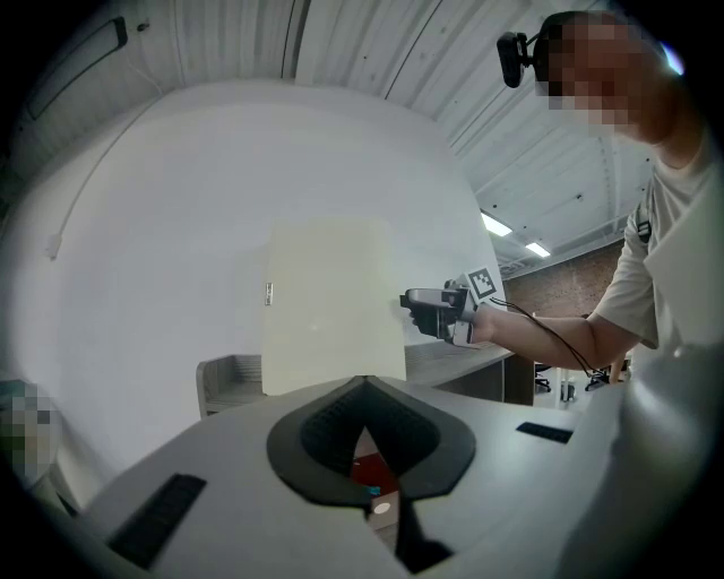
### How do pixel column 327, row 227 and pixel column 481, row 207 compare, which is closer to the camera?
pixel column 327, row 227

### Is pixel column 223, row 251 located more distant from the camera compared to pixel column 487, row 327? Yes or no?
yes

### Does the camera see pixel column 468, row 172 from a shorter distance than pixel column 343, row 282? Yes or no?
no

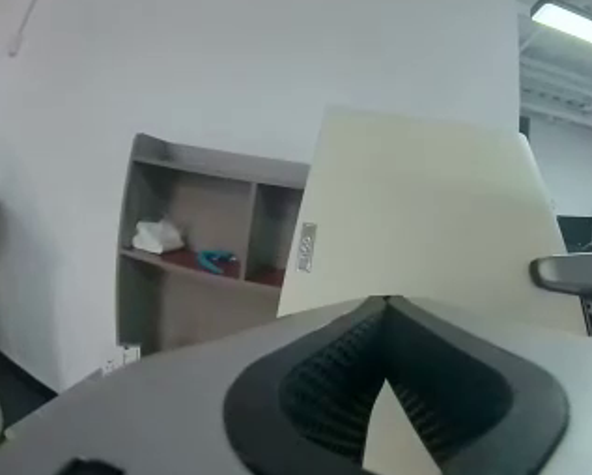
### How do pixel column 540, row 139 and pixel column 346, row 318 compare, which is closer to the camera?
pixel column 346, row 318

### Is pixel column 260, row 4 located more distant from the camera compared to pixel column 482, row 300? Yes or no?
yes

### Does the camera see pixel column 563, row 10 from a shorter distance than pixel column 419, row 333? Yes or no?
no

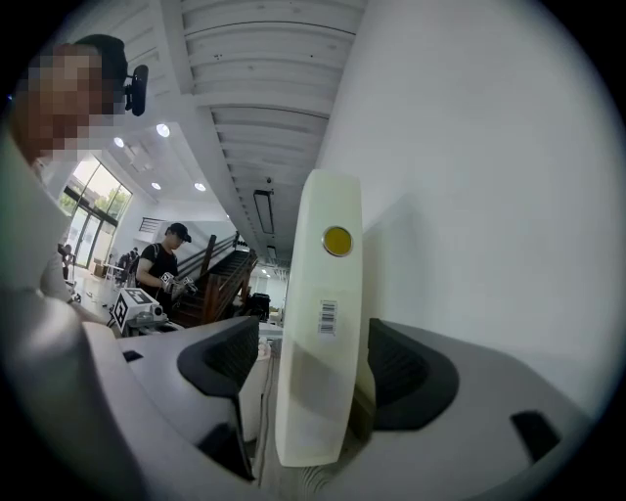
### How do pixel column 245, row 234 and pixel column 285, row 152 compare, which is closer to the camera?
pixel column 285, row 152

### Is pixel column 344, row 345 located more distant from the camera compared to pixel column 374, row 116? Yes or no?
no

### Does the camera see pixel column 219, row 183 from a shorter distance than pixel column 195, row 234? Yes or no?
yes

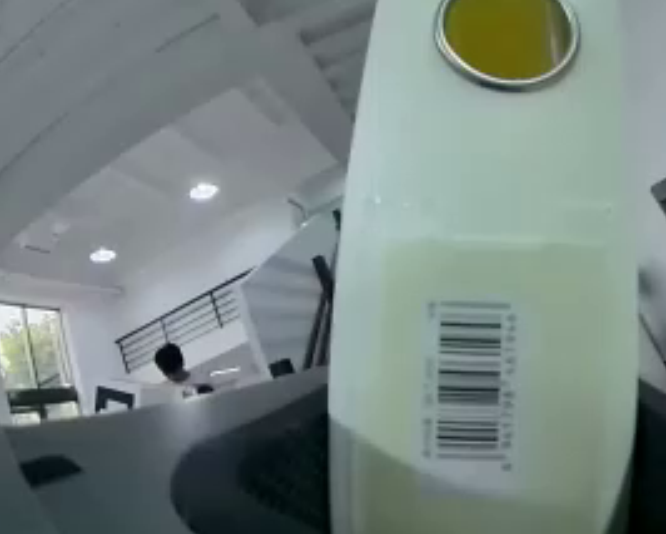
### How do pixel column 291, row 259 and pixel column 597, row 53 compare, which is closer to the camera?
pixel column 597, row 53

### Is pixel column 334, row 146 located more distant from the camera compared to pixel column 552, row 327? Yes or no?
yes

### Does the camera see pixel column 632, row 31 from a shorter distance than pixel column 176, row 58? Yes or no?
yes

